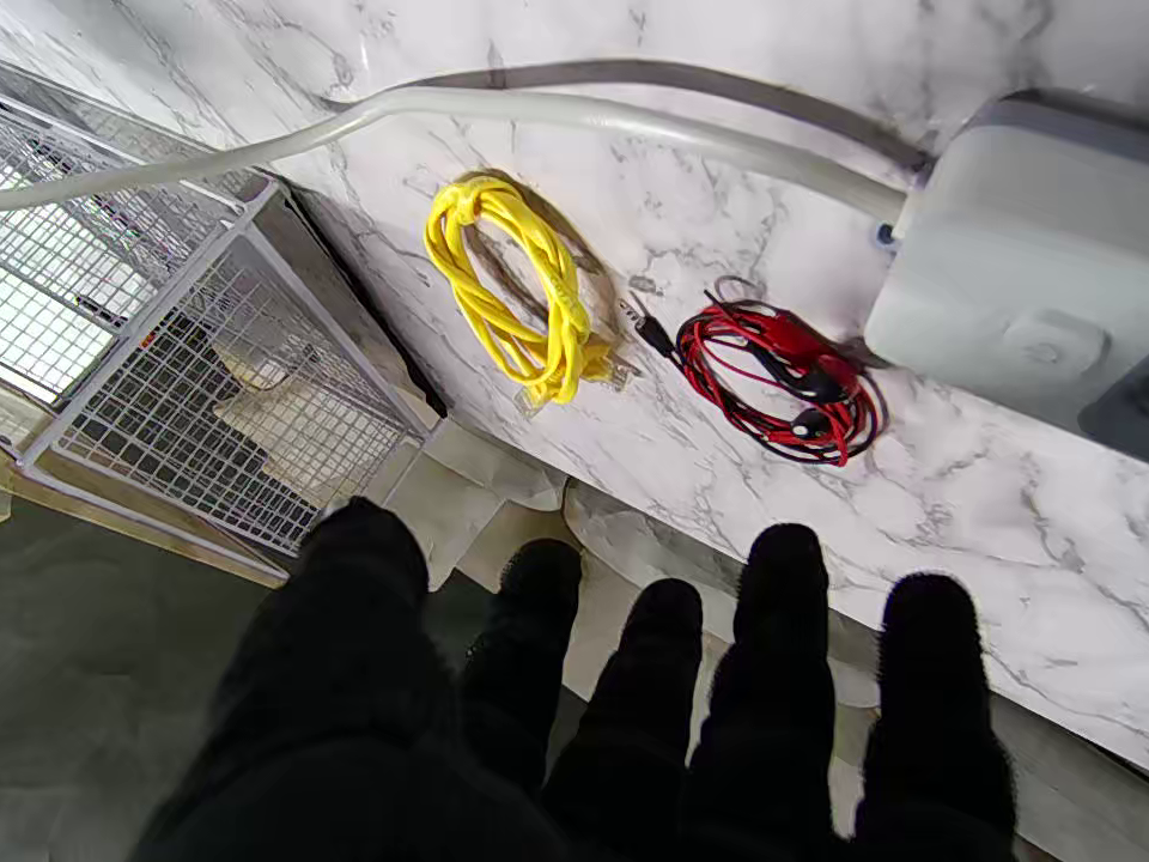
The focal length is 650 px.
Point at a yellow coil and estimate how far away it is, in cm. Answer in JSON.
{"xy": [547, 360], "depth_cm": 26.8}
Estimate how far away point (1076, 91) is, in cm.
10.7
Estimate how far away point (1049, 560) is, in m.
0.241
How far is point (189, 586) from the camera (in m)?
0.847
